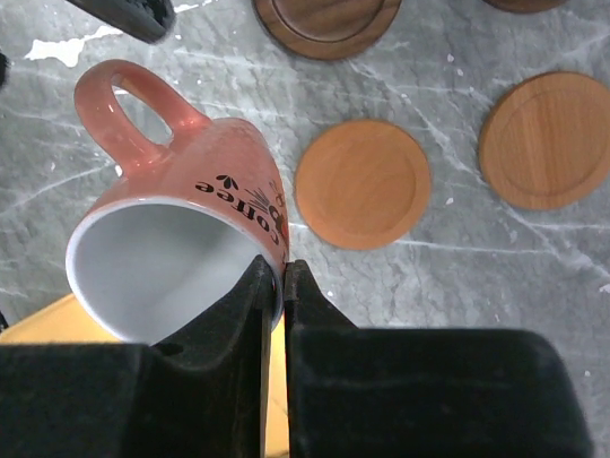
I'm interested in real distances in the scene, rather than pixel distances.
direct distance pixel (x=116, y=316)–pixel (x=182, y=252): 37 millimetres
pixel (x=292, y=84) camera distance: 278 millimetres
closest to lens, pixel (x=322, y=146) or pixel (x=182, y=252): Pixel (x=182, y=252)
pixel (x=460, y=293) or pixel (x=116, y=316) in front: Pixel (x=116, y=316)
